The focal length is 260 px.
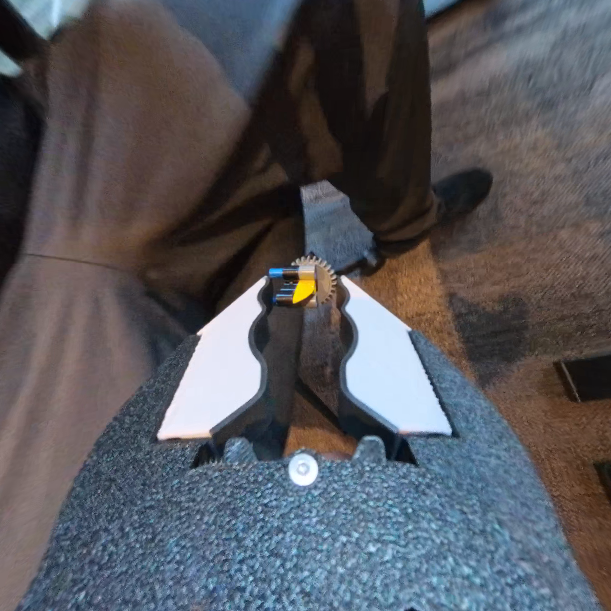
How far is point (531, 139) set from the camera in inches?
24.14

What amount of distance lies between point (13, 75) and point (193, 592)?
33.3cm

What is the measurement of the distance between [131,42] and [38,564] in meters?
0.31

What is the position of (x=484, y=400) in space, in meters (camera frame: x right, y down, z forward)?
(0.050, 0.027, 0.072)

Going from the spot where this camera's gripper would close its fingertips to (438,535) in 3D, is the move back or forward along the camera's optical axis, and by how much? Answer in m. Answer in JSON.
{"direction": "back", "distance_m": 0.110}

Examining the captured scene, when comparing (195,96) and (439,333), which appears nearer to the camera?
(195,96)

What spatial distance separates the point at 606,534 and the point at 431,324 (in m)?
0.45

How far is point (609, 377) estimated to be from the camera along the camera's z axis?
47.2 centimetres

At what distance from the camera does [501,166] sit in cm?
62.6

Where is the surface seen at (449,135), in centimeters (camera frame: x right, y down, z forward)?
(38.6, -45.5, 68.6)

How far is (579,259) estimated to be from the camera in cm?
53.9

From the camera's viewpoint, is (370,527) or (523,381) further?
(523,381)

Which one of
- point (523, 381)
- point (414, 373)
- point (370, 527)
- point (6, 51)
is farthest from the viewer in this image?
point (523, 381)

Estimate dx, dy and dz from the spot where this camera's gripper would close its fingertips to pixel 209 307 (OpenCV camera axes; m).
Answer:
(-0.100, 0.017, 0.116)

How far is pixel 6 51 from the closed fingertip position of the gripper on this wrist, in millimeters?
368

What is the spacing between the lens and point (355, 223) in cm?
76.7

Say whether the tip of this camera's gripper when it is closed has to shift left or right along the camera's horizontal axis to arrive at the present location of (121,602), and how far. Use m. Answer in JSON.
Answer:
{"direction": "left", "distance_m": 0.026}

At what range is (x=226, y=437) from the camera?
0.209 ft

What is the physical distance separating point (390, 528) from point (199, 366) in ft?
0.21

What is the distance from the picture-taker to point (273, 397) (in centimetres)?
24.1

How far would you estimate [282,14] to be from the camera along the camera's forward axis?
0.18 m

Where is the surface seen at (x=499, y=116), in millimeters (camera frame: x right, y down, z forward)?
(490, -479, 649)

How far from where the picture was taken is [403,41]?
25.2cm

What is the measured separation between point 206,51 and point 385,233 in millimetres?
480

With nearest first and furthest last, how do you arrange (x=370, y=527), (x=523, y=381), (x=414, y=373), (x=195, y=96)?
(x=370, y=527)
(x=414, y=373)
(x=195, y=96)
(x=523, y=381)

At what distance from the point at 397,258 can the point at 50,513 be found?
0.70 meters

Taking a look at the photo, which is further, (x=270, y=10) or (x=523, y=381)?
(x=523, y=381)
